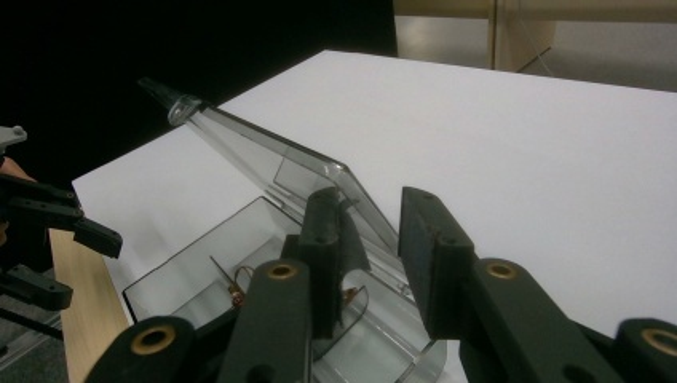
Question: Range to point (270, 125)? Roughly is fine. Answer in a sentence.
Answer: Point (270, 125) sits 49 cm from the camera.

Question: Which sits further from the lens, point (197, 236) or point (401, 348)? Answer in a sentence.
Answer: When point (401, 348) and point (197, 236) are compared by camera distance, the farther is point (197, 236).

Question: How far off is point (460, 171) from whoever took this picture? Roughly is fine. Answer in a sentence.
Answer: In this image, the depth of point (460, 171) is roughly 32 cm.

